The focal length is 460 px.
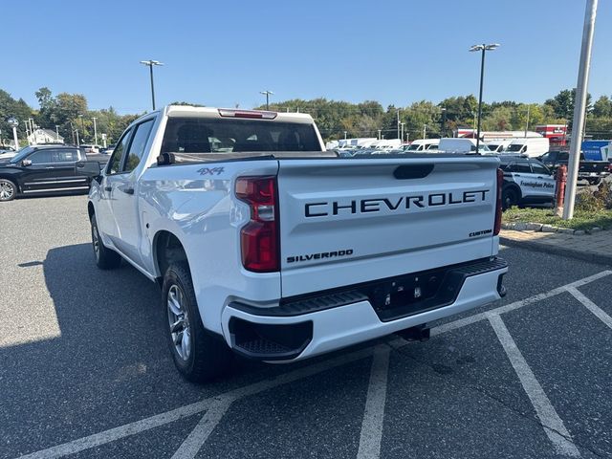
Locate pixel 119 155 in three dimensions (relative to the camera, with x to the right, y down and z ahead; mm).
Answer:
(-2123, -842, 5180)

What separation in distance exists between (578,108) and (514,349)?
7.43 metres

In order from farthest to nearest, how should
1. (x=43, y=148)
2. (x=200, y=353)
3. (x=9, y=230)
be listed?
(x=43, y=148)
(x=9, y=230)
(x=200, y=353)

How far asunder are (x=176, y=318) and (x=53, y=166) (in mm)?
14935

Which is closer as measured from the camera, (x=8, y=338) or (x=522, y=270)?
(x=8, y=338)

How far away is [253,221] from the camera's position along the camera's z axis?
236 centimetres

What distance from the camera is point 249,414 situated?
115 inches

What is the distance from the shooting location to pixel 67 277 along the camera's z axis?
6.07 m

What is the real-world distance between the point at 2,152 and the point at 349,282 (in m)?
44.9

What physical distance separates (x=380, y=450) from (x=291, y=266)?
3.79 feet

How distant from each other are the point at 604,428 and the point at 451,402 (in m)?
0.88

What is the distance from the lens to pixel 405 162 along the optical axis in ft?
9.11

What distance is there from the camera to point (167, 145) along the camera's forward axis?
4.18 m

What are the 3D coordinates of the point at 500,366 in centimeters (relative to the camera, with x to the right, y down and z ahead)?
(151, 106, 354)

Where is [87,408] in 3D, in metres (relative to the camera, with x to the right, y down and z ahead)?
(-1.44, 1.18, 3.00)

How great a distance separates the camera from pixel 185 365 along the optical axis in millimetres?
3211

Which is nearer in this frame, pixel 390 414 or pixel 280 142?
pixel 390 414

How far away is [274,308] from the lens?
8.02 ft

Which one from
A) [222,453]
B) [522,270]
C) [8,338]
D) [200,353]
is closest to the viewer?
[222,453]

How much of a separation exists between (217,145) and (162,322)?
1819 millimetres

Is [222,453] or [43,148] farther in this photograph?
[43,148]

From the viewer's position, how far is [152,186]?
3.60 m

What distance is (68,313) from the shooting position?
188 inches
